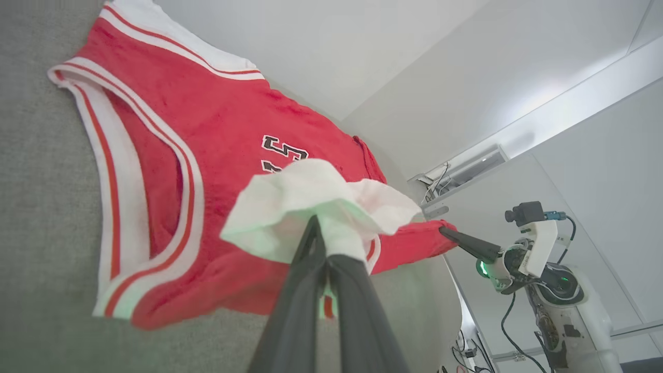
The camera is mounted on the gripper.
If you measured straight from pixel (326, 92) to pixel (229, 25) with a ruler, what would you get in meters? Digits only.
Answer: 0.295
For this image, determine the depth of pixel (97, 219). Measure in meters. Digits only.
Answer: 0.128
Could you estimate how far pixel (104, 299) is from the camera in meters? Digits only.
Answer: 0.115
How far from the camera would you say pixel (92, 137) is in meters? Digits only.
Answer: 0.147
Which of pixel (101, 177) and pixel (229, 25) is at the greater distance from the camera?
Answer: pixel (229, 25)
